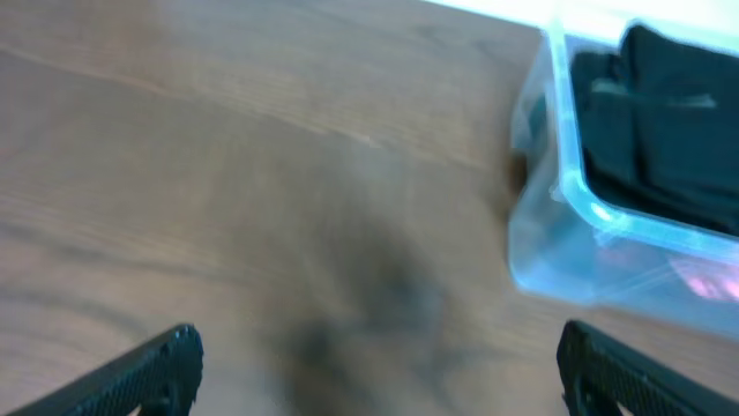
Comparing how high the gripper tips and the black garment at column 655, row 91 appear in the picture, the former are lower.
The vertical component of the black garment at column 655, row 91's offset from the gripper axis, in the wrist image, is 2.9 centimeters up.
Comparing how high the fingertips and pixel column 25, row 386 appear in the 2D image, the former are higher.
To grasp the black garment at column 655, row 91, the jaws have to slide right.
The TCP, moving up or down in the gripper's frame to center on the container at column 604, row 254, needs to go 6.6 centimeters down.
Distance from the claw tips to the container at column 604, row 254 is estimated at 22.3 centimeters.
